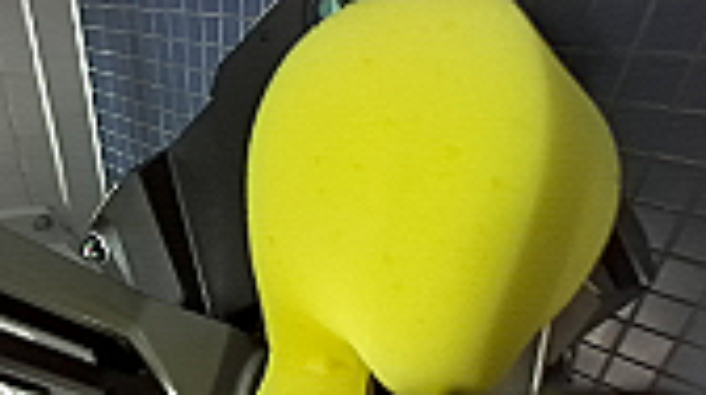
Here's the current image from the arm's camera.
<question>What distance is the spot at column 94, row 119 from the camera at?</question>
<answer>About 968mm.</answer>
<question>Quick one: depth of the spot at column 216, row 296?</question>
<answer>About 453mm.</answer>
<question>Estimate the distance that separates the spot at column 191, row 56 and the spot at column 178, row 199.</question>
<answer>About 378mm.</answer>
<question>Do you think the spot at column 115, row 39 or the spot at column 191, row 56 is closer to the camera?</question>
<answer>The spot at column 191, row 56.</answer>
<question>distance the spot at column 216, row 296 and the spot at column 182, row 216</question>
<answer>About 110mm.</answer>
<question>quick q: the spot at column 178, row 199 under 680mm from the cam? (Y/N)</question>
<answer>Y.</answer>
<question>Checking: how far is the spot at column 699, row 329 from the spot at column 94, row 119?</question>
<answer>About 1264mm.</answer>
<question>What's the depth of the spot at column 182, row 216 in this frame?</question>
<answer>About 468mm.</answer>
